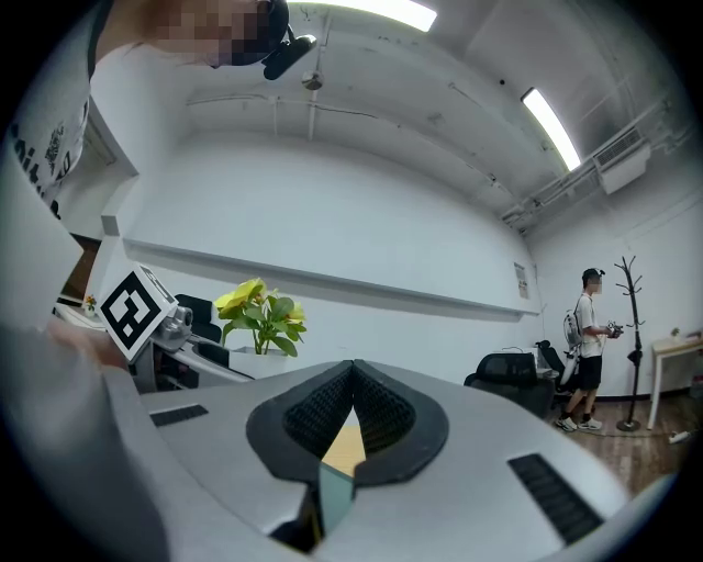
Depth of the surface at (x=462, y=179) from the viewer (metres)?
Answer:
1.840 m
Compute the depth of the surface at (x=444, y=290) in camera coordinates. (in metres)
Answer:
1.429 m
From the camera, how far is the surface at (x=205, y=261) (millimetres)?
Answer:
1091 mm
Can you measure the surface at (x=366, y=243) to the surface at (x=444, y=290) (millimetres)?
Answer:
841 mm
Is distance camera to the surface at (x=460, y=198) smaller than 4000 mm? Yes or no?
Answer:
Yes
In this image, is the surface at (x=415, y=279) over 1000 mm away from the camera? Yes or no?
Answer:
Yes
